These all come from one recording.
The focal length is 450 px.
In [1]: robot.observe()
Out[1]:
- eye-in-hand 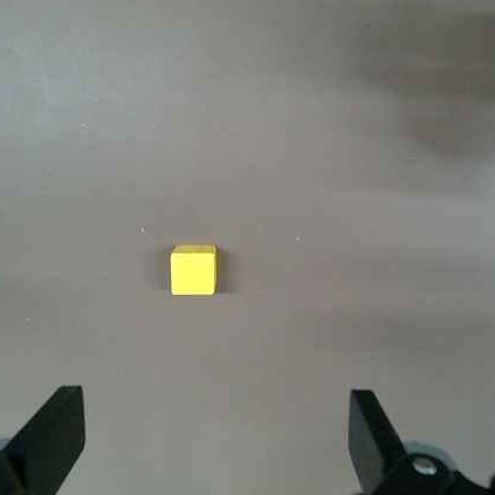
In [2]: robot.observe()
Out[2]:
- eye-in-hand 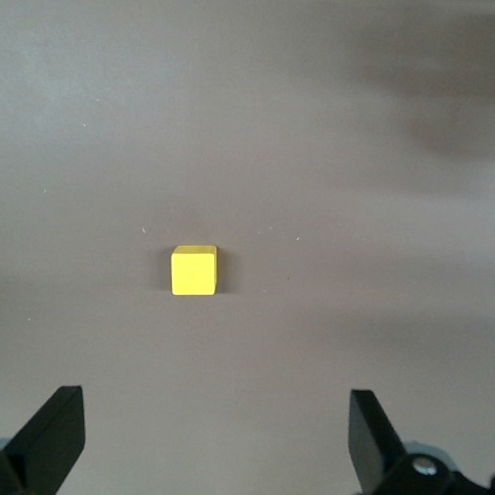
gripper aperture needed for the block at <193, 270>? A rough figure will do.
2 in

